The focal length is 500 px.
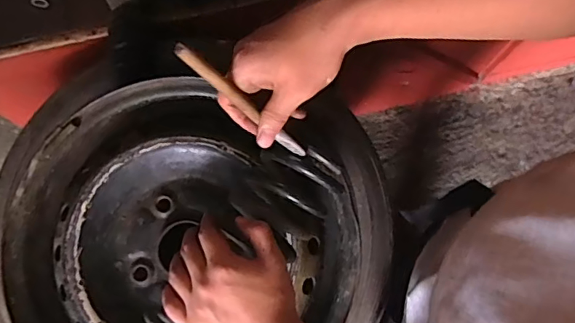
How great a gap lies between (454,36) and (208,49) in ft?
1.397

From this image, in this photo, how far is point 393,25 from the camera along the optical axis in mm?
380

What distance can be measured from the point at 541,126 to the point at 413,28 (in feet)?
3.979

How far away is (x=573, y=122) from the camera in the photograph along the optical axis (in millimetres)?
1440

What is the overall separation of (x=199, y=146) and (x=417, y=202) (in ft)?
3.124

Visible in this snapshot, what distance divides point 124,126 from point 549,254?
0.451 meters

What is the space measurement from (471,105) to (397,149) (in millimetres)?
252

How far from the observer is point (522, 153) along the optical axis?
4.568 ft

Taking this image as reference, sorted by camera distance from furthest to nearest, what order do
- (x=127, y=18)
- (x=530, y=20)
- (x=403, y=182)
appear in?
(x=403, y=182) > (x=127, y=18) > (x=530, y=20)

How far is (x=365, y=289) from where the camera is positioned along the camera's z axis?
0.687 m

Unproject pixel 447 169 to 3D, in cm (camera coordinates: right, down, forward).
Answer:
(45.4, 2.4, 140.2)

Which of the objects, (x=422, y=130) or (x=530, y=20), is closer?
(x=530, y=20)

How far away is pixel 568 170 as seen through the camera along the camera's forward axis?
341 mm

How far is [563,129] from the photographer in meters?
1.434

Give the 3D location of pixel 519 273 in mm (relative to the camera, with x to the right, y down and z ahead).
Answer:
(149, 72, 319)

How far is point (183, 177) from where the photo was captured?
0.568 m

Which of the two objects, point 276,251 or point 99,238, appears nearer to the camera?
point 276,251

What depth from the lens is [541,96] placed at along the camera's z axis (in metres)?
1.430

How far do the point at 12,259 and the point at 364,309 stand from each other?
0.441 m

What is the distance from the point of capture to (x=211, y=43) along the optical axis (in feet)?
2.412

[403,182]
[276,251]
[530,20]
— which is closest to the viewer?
[530,20]

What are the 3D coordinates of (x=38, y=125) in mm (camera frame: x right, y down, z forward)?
(-352, -51, 700)

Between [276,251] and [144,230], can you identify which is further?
[144,230]
